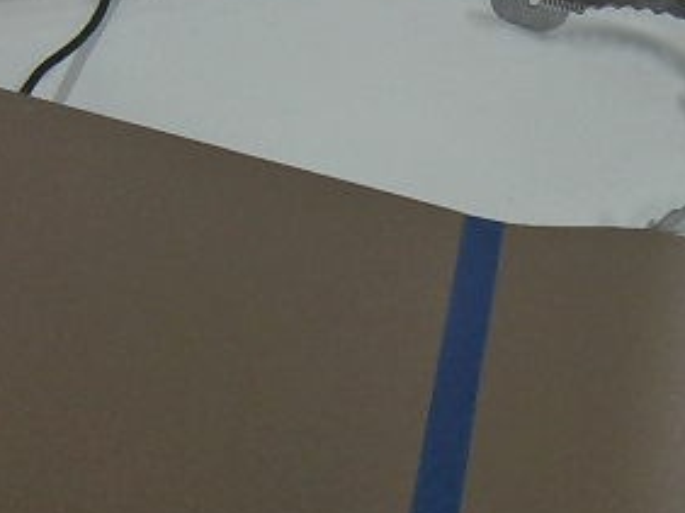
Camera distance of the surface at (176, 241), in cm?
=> 26.8 centimeters
